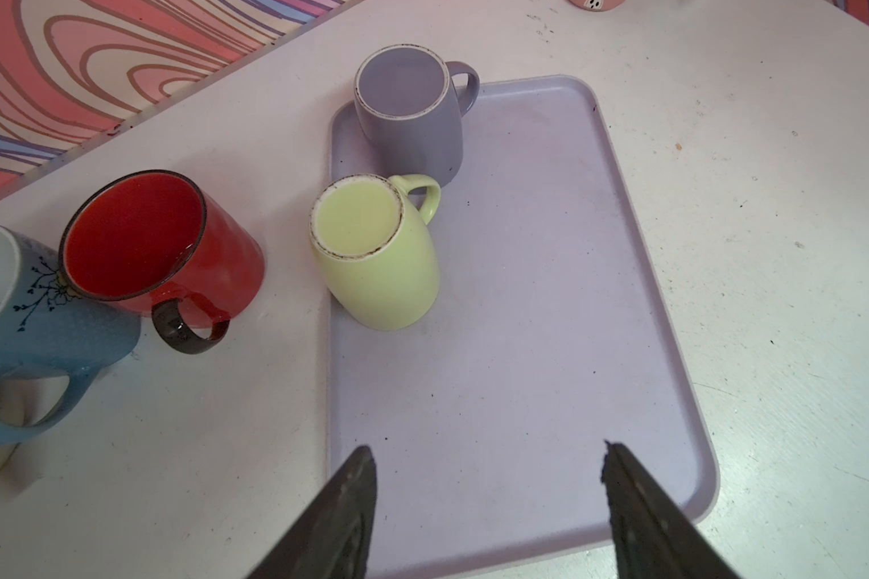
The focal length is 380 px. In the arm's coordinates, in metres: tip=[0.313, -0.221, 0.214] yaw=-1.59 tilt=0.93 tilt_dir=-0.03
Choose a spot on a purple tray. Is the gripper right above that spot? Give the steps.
Purple tray: at (531, 359)
Going straight down, the gripper lands at: (482, 462)
Offset right in the picture ≈ 0.039 m
Offset up in the picture ≈ 0.068 m
Picture right, in the arm's axes = (cos(yaw), sin(yaw)) = (cos(-1.59), sin(-1.59)) = (-0.019, -1.000)
Picture up, in the arm's axes = (-sin(yaw), cos(yaw)) = (1.000, -0.019)
Move = offset right × picture right + offset up × picture up = 0.039 × (-0.019, -1.000) + 0.068 × (1.000, -0.019) = (0.067, -0.040) m
New position = tip + move = (0.313, -0.221) + (0.067, -0.040) = (0.380, -0.261) m
Distance to move = √(0.067² + (-0.040)²) = 0.078 m
Lined up (within 0.02 m)? 0.078 ≥ 0.02, so no
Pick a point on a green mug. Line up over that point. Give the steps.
Green mug: at (378, 271)
Going straight down, the gripper lands at: (482, 462)
Offset right in the picture ≈ -0.066 m
Offset up in the picture ≈ 0.100 m
Picture right, in the arm's axes = (cos(yaw), sin(yaw)) = (cos(-1.59), sin(-1.59)) = (-0.019, -1.000)
Picture up, in the arm's axes = (-sin(yaw), cos(yaw)) = (1.000, -0.019)
Move = offset right × picture right + offset up × picture up = -0.066 × (-0.019, -1.000) + 0.100 × (1.000, -0.019) = (0.101, 0.064) m
New position = tip + move = (0.313, -0.221) + (0.101, 0.064) = (0.414, -0.157) m
Distance to move = √(0.101² + 0.064²) = 0.120 m
Already lined up (within 0.02 m)? 0.120 ≥ 0.02, so no
